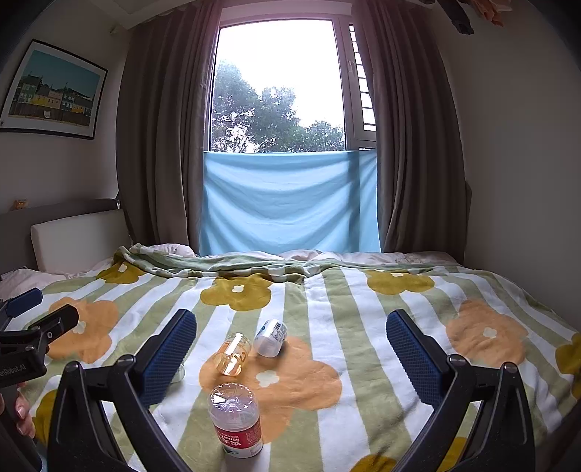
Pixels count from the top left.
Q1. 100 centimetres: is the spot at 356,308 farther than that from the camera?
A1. no

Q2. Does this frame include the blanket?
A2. yes

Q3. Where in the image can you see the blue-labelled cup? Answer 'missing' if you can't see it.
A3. 271,338

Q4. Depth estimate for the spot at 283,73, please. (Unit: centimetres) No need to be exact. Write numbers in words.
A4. one hundred eighteen centimetres

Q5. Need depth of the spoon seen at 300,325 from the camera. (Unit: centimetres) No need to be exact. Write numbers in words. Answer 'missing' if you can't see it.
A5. missing

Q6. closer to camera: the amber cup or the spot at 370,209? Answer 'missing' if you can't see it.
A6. the amber cup

